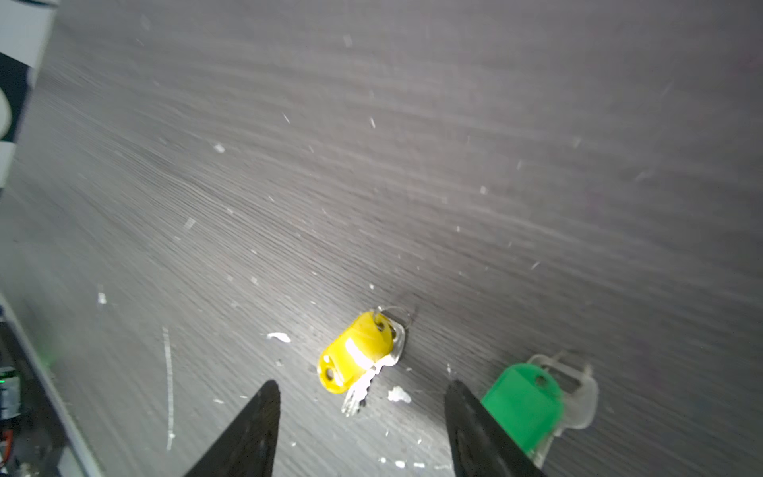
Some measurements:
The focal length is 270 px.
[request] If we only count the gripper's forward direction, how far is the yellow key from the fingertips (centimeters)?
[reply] 3.2
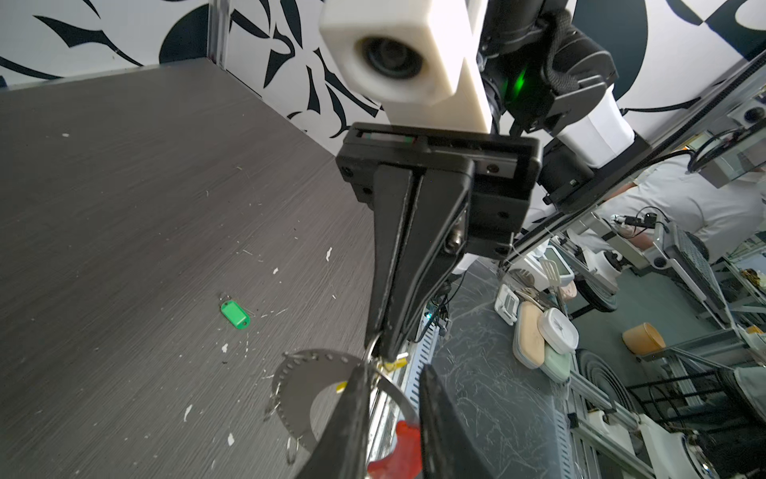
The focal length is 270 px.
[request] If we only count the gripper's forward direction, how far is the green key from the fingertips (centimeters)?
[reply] 25.6
